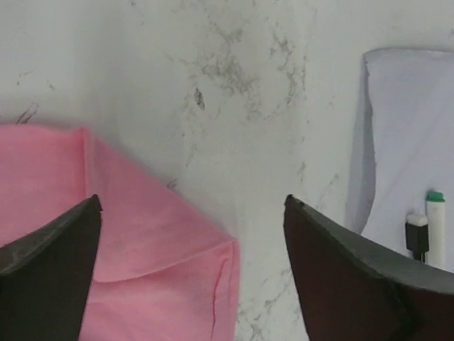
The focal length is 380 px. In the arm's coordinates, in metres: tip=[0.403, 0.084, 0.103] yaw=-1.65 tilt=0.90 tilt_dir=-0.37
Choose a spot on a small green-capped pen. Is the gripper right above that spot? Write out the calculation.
Small green-capped pen: pixel (436, 223)
Spot straight below the gripper: (146, 189)
Offset right in the image ≈ 0.242 m
Offset up in the image ≈ -0.040 m
Image right, in the arm's axes = (cos(yaw), sin(yaw)) = (cos(-1.65), sin(-1.65)) = (-0.079, -0.997)
Image up, in the arm's axes = (-sin(yaw), cos(yaw)) = (0.997, -0.079)
Move = offset right × image right + offset up × image up = 0.242 × (-0.079, -0.997) + (-0.040) × (0.997, -0.079) = (-0.059, -0.238) m
Goal = tip + move = (0.403, 0.084) + (-0.059, -0.238) = (0.344, -0.154) m
Distance to move = √((-0.059)² + (-0.238)²) = 0.245 m
Lined up (within 0.02 m)? 0.245 ≥ 0.02, so no
